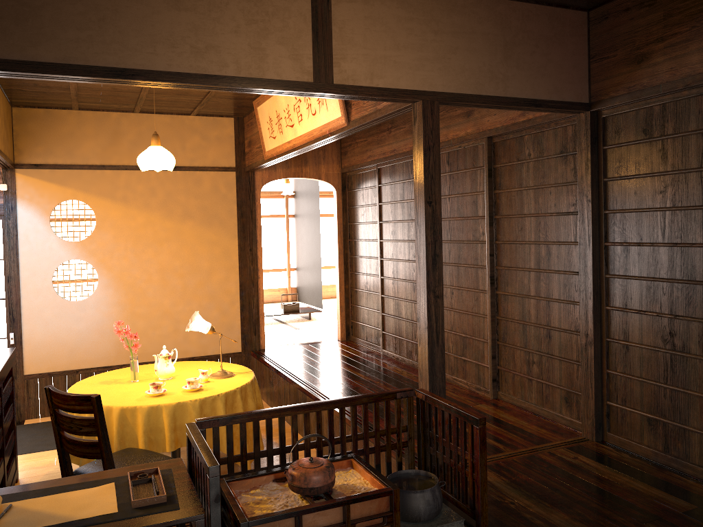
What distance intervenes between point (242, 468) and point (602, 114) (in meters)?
2.82

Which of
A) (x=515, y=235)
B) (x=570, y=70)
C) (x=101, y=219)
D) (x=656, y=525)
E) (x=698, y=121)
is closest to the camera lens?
(x=656, y=525)

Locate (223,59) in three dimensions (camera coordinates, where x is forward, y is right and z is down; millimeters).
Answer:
(2781, -585, -853)

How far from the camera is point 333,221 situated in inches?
646

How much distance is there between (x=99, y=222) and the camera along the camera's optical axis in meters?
6.17

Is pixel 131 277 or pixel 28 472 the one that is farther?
pixel 131 277

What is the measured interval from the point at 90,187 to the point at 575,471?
5.11 metres

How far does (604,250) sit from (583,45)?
4.03ft

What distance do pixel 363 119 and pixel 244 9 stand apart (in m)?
1.23

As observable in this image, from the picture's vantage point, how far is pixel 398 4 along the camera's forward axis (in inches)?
123

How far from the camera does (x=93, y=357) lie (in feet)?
20.2

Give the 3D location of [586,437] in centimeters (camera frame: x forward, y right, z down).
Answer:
(377, 145, 119)

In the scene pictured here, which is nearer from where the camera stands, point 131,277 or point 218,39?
point 218,39

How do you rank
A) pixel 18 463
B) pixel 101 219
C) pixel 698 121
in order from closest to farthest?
1. pixel 698 121
2. pixel 18 463
3. pixel 101 219

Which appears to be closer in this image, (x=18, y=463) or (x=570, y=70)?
(x=570, y=70)

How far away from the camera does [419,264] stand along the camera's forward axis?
328cm

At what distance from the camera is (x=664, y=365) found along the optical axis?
3318 mm

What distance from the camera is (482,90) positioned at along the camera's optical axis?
3346 millimetres

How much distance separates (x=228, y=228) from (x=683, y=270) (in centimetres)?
468

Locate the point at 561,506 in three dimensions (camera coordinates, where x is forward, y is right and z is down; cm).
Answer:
(287, 99, 123)

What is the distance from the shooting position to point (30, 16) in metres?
2.47

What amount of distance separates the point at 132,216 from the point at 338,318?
260 cm

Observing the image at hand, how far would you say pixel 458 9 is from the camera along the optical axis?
129 inches
